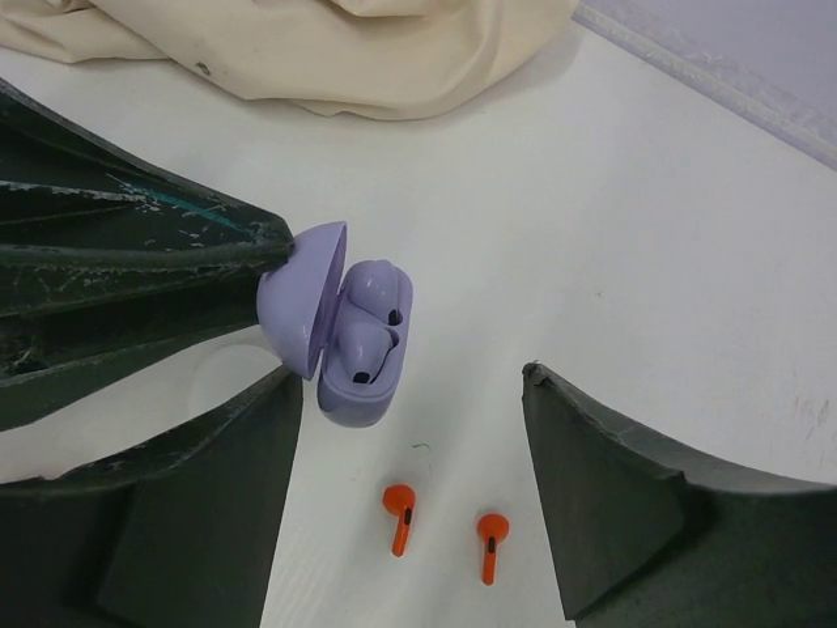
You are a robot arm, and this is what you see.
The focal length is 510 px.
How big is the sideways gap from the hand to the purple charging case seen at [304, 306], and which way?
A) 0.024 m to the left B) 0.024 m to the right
A)
